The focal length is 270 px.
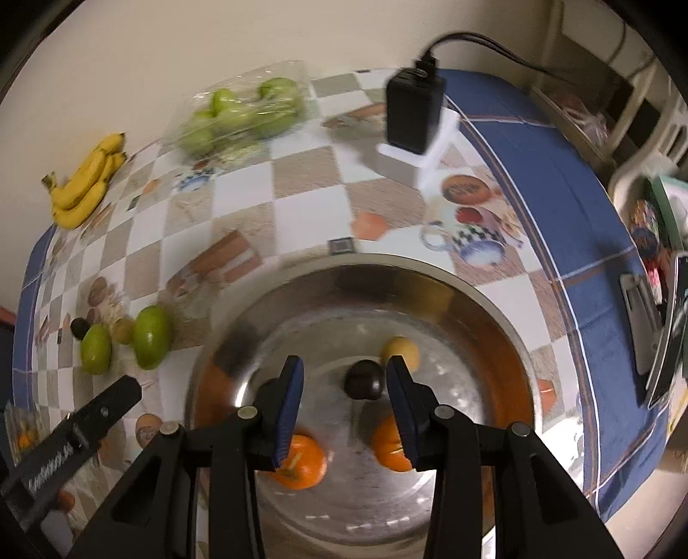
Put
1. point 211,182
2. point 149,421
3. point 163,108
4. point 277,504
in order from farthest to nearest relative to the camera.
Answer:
point 163,108 → point 211,182 → point 149,421 → point 277,504

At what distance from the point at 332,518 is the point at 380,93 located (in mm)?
454

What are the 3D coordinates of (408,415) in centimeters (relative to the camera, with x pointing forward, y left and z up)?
(7.9, -2.2, -4.0)

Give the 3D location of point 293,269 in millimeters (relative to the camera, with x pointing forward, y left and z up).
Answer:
(166, 32, 17)

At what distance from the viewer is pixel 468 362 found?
16.0cm

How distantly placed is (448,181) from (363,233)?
3.97 inches

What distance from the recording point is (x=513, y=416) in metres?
0.133

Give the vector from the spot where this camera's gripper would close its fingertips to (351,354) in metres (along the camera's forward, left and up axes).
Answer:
(0.046, -0.004, -0.004)

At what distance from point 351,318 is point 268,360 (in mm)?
66

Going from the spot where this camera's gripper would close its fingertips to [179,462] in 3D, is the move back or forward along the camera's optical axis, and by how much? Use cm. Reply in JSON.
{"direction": "back", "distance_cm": 7.7}

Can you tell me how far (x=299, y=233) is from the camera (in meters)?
0.211

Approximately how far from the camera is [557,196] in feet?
0.660

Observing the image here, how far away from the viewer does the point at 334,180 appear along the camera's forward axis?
0.228 m

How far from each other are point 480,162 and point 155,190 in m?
0.391

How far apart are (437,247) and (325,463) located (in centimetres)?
18.0

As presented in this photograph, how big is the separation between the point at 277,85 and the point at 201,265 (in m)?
0.255

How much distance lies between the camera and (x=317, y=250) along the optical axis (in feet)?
0.671

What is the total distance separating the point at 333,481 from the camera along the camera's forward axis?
148mm

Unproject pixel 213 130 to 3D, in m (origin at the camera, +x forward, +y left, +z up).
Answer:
(0.224, 0.143, 0.183)

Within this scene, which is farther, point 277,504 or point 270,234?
point 270,234

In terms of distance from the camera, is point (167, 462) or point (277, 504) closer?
point (167, 462)

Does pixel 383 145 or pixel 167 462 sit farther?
pixel 383 145

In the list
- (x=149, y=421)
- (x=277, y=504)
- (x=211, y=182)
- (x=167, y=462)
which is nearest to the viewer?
(x=167, y=462)

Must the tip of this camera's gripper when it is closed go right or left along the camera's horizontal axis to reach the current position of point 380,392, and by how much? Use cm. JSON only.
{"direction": "right", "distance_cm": 2.2}

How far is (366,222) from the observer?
209mm

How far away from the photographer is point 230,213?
0.748ft

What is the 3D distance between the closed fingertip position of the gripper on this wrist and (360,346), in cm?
4.8
